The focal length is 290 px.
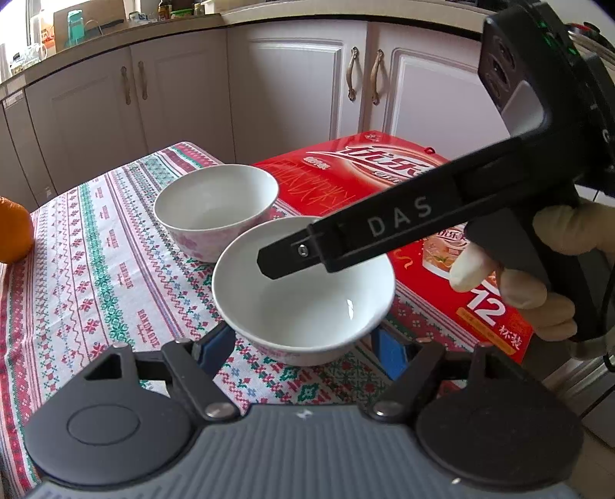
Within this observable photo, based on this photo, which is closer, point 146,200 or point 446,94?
point 146,200

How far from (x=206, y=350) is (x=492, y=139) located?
611 millimetres

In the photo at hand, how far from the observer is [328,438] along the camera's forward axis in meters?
0.051

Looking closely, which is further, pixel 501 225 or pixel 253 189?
pixel 253 189

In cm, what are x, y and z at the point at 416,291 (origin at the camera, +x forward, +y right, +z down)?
(24.8, 10.2, 3.1)

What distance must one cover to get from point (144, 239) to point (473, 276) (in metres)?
0.295

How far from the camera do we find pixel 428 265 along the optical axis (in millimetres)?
273

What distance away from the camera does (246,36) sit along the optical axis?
2.455ft

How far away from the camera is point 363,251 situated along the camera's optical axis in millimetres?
88

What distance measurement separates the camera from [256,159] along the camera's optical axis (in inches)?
43.23

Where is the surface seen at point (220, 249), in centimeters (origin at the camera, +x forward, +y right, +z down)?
(21.7, -6.6, -0.7)

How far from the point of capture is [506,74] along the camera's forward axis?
0.290ft

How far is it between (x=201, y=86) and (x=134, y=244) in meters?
0.911

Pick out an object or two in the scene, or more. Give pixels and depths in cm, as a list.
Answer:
- patterned bench (77, 269): 23.5 cm
- red box (384, 173): 40.2 cm
- white bowl (304, 303): 18.6 cm

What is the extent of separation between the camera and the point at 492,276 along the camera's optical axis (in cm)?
26.6

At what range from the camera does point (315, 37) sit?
1.945ft

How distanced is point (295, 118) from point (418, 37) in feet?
1.550
